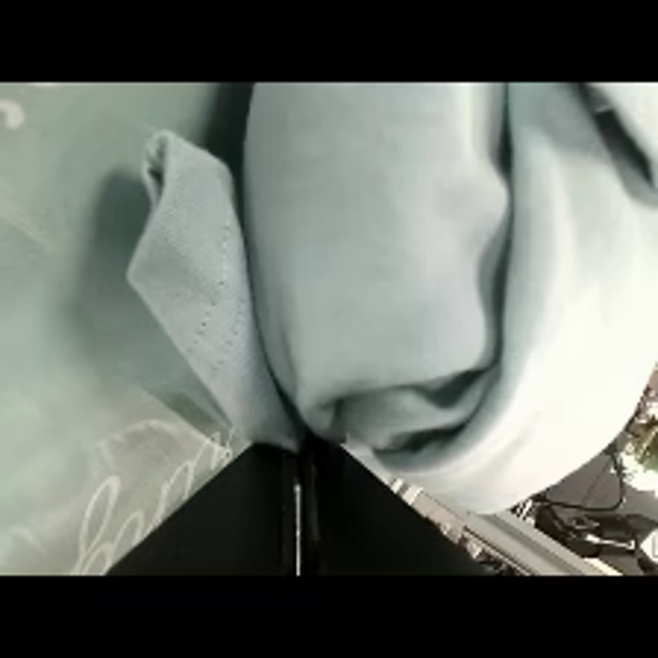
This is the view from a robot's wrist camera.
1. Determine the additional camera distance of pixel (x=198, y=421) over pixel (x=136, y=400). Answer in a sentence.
The depth gap between pixel (x=136, y=400) and the farther pixel (x=198, y=421) is 0.027 metres.
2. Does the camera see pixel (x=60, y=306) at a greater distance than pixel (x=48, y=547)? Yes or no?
No
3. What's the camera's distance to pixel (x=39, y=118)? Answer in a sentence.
Pixel (x=39, y=118) appears at a camera distance of 0.109 metres.
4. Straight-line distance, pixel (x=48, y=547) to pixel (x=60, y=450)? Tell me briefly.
Straight-line distance, pixel (x=48, y=547) to pixel (x=60, y=450): 0.030 metres.
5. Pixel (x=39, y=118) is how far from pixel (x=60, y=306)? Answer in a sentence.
Pixel (x=60, y=306) and pixel (x=39, y=118) sit about 0.037 metres from each other.
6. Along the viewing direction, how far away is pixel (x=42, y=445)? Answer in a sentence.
The estimated depth of pixel (x=42, y=445) from the camera is 0.147 metres.
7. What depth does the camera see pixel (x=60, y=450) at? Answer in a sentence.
Pixel (x=60, y=450) is at a depth of 0.153 metres.
